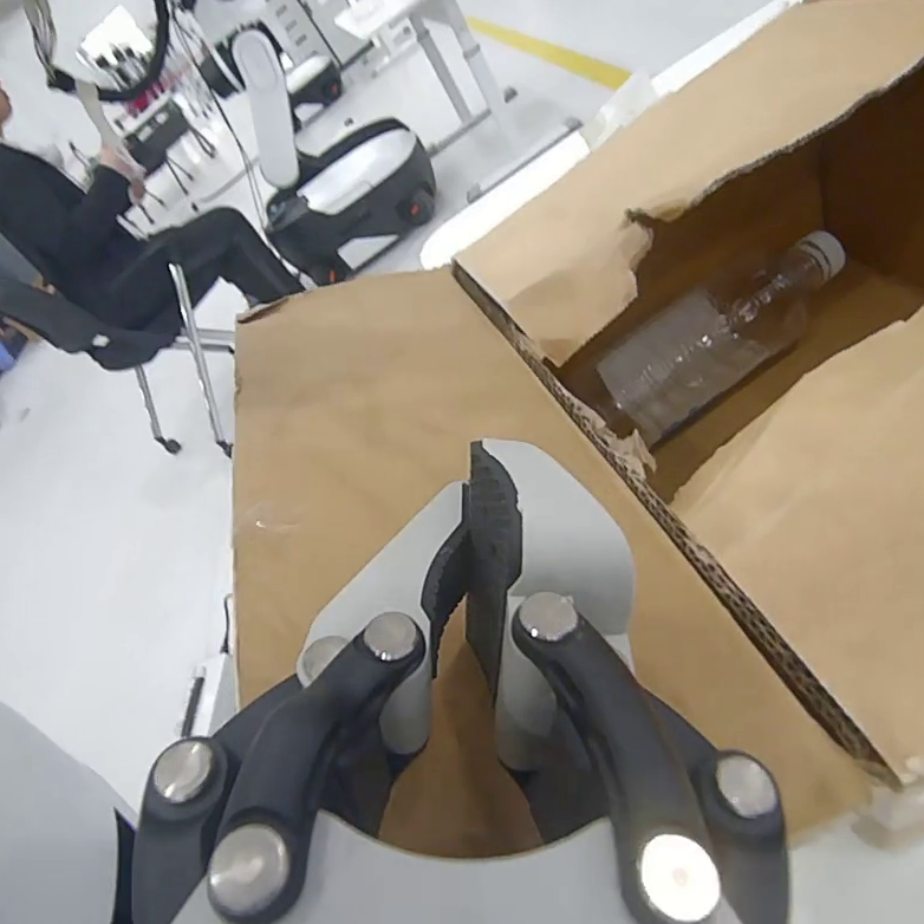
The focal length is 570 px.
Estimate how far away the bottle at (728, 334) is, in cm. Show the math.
True size ≈ 6.2 cm
Edge pixels: (695, 289), (754, 368)
Size in the image = √((754 − 695)² + (368 − 289)²) = 99 px
Depth = focal length × true size ÷ size in the image = 570 × 6.2 ÷ 99 = 35.7 cm
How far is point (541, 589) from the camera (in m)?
0.094
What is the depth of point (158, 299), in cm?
169.0
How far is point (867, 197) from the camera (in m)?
0.310
